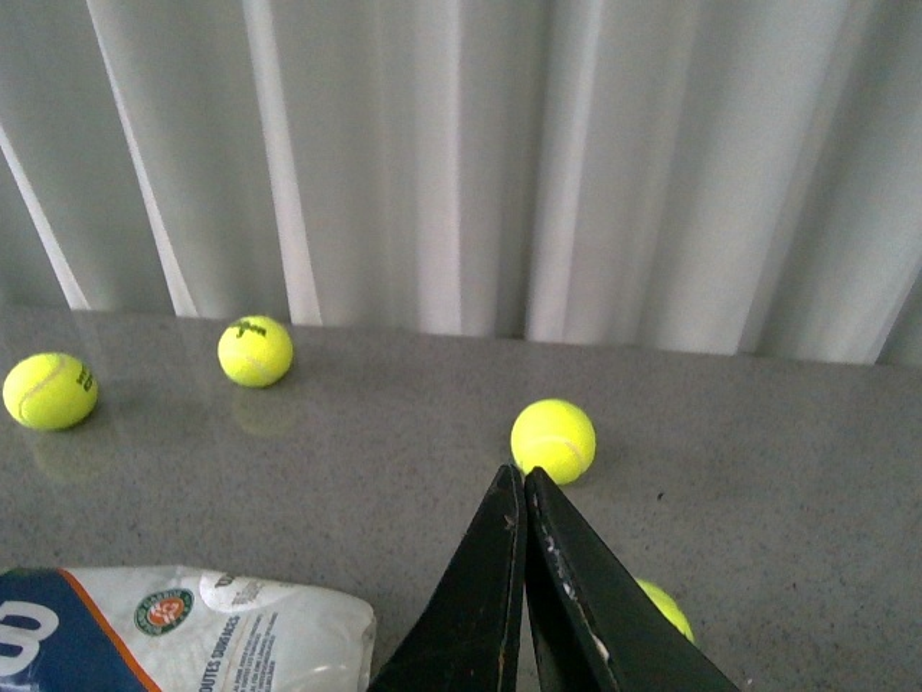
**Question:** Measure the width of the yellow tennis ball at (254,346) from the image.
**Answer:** 6.9 centimeters

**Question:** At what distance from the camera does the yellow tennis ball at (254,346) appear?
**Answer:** 54.3 centimeters

